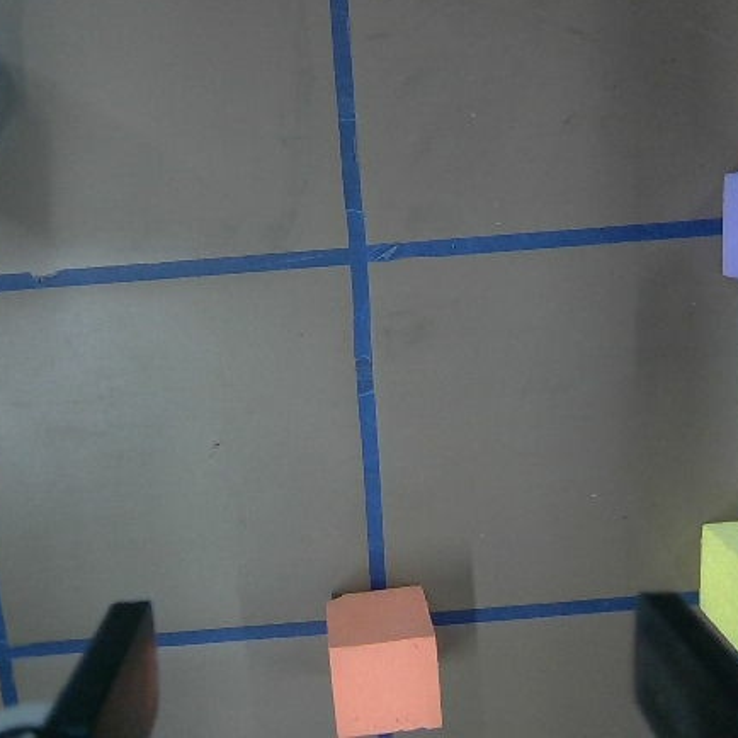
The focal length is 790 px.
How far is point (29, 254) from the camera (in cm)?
45.5
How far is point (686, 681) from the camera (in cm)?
12.3
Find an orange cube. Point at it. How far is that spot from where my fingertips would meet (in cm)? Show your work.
Where the fingertips would meet: at (389, 614), depth ≈ 16.0 cm
Orange cube: at (383, 648), depth ≈ 44.4 cm
Forward = object depth - fingertip depth = 44.4 - 16.0 = 28.4 cm
Right of the fingertips ≈ 1.7 cm
Down from the fingertips ≈ 12.1 cm
Straight-line distance = sqrt(forward^2 + right^2 + down^2) = sqrt(28.4^2 + 1.7^2 + 12.1^2) = 30.9 cm
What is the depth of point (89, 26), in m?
0.43
